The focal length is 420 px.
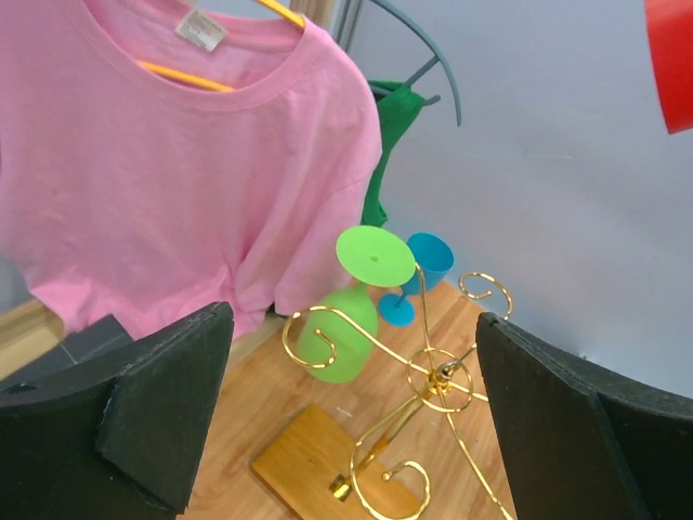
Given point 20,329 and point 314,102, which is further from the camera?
point 20,329

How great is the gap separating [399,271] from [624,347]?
65.2cm

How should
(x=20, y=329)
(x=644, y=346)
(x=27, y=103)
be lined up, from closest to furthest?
(x=27, y=103) < (x=20, y=329) < (x=644, y=346)

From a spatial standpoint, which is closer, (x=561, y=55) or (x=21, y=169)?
(x=21, y=169)

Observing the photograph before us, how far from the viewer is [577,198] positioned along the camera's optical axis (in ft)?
2.348

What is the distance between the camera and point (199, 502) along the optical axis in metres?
0.509

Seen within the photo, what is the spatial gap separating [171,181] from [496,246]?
0.624 m

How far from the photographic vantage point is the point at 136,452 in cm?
8.7

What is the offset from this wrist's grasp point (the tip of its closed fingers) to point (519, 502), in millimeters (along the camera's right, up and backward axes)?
(44, -43, 41)

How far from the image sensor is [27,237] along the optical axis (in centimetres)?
48.6

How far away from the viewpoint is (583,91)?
2.088ft

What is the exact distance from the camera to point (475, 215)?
0.838 m

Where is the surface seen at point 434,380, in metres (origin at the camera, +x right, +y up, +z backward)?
(0.065, -0.094, -0.339)

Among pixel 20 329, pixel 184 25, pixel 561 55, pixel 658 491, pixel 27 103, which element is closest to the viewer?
pixel 658 491

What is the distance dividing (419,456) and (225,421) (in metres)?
0.287

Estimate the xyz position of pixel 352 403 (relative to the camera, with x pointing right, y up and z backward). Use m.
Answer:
(-0.001, -0.215, -0.652)

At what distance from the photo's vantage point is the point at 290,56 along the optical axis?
35.1cm

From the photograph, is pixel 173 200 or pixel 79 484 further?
pixel 173 200

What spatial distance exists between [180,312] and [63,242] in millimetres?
174

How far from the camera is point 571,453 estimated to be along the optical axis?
0.083 metres

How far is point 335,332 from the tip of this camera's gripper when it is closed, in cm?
28.4

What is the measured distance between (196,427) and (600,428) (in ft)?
0.331

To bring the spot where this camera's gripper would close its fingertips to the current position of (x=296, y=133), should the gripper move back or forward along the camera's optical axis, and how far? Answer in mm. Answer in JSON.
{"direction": "forward", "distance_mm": 245}

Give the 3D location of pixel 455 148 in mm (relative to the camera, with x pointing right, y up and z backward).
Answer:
(192, 216, -795)

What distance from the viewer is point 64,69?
36.3cm

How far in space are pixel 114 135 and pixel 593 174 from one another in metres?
0.684

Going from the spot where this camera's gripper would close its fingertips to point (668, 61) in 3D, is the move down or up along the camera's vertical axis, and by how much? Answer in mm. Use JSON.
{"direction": "up", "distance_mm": 127}
